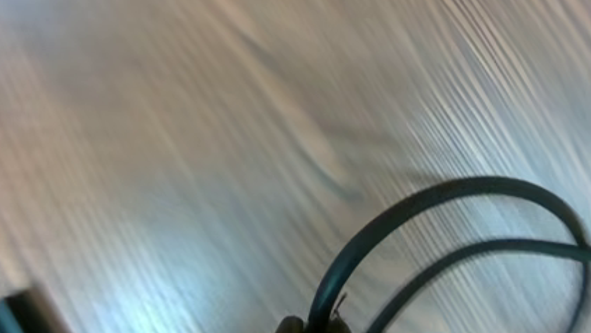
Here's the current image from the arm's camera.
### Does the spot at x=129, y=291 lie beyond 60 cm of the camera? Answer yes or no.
no

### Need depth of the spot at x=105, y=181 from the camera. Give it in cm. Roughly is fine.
around 28 cm

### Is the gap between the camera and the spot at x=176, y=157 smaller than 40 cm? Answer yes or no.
yes

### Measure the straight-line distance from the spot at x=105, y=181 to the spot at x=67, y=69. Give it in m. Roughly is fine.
around 0.07 m

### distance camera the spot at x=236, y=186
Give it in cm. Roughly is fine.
around 26 cm

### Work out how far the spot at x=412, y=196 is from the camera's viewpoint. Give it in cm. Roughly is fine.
around 24 cm

